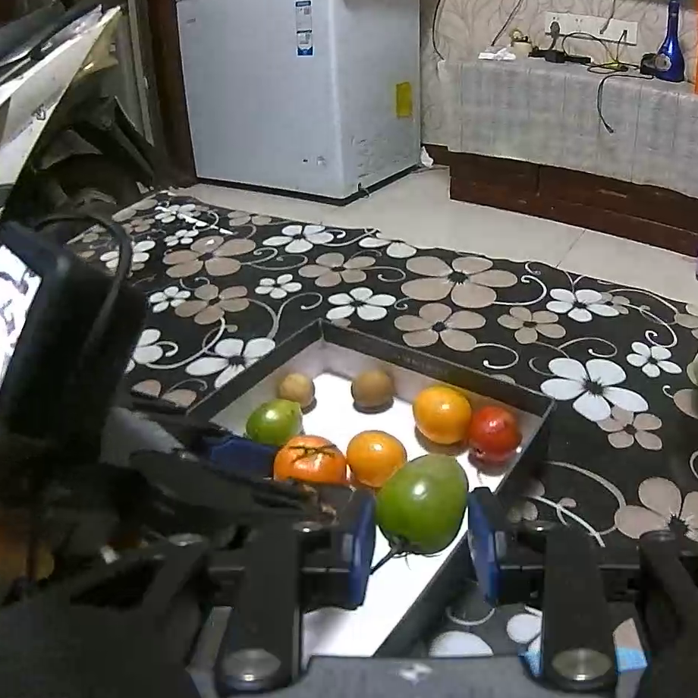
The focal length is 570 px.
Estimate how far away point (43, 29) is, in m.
0.856
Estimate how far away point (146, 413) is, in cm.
24.0
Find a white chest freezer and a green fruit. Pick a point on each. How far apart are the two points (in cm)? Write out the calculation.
White chest freezer: at (301, 64), depth ≈ 167.3 cm
Green fruit: at (419, 502), depth ≈ 13.5 cm
Difference across the image ≈ 111.3 cm
Depth difference = 167.3 − 13.5 = 153.8 cm
Distance = √(difference across the image² + depth difference²) = √(111.3² + 153.8²) = 189.8 cm
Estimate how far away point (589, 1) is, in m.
1.658
